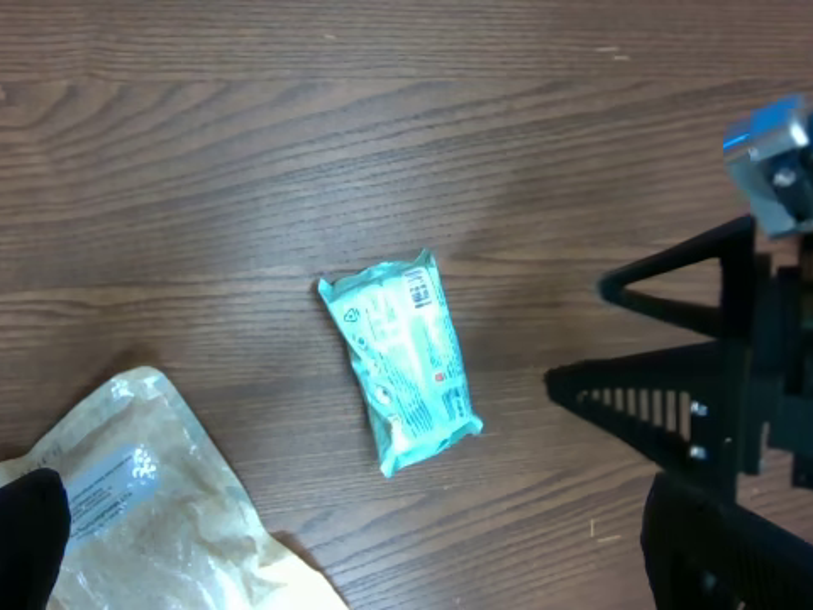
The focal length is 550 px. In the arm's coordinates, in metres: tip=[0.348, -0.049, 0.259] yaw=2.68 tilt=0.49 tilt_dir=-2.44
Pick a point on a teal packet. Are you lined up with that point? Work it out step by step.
Teal packet: at (387, 302)
Spot straight below the gripper: (258, 353)
Error right in the image ≈ 0.078 m
Error up in the image ≈ 0.034 m
Image right, in the arm's axes = (cos(yaw), sin(yaw)) = (cos(2.68), sin(2.68)) = (-0.895, 0.445)
Image up, in the arm's axes = (-sin(yaw), cos(yaw)) = (-0.445, -0.895)
Move = error right × image right + error up × image up = 0.078 × (-0.895, 0.445) + 0.034 × (-0.445, -0.895) = (-0.085, 0.004) m
Target = tip + move = (0.348, -0.049) + (-0.085, 0.004) = (0.263, -0.045) m
Distance to move = √((-0.085)² + 0.004²) = 0.085 m
Lined up (within 0.02 m)? 0.085 ≥ 0.02, so no
